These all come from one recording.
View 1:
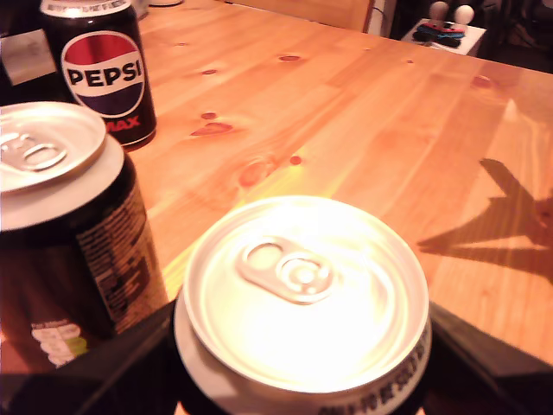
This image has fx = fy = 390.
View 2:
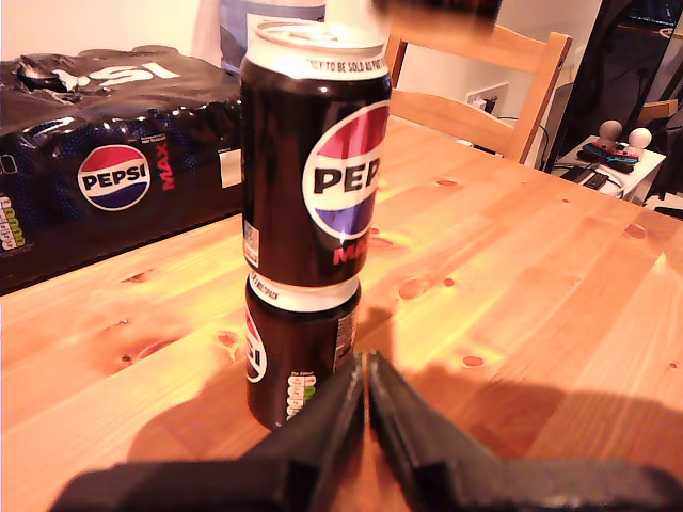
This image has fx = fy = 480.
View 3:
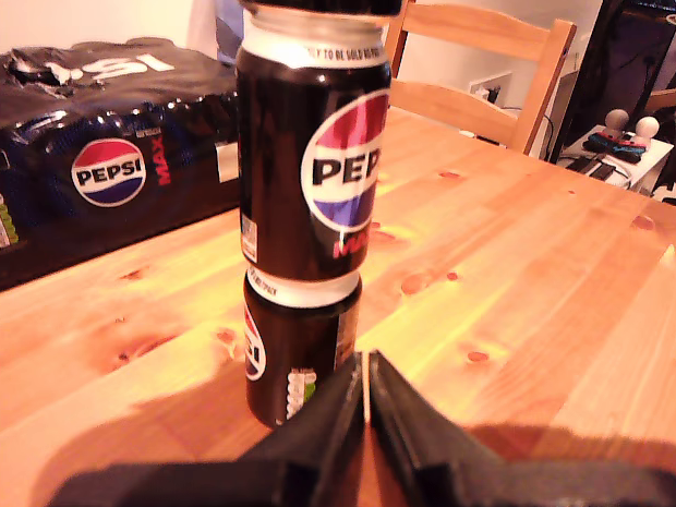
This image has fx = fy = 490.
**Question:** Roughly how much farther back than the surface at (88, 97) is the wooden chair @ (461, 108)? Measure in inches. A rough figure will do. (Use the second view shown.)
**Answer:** The distance from the camera to the wooden chair @ (461, 108) exceeds that to the surface at (88, 97) by 17 inches.

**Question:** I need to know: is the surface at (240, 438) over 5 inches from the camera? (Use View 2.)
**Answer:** Yes

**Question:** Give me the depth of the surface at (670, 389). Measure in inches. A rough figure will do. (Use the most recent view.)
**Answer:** From the lens, the surface at (670, 389) is about 14 inches away.

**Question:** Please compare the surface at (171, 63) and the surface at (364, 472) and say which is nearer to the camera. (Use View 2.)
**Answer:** Between the surface at (171, 63) and the surface at (364, 472), the lens is nearest to the surface at (364, 472).

